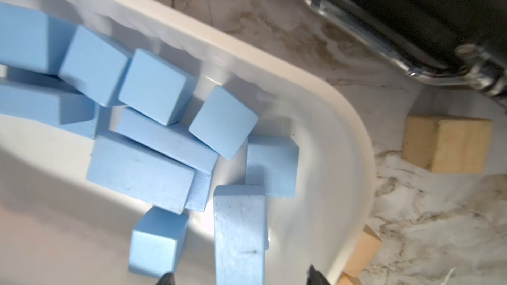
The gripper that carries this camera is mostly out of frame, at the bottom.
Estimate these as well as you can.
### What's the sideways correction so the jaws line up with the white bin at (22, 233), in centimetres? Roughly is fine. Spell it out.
Left by fifteen centimetres.

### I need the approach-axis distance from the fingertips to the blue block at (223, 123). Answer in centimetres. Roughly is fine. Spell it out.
Six centimetres.

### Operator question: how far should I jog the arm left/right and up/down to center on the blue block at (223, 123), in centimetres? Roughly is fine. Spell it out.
Left by one centimetre, up by four centimetres.

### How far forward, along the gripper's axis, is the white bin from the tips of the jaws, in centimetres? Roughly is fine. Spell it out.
Five centimetres.

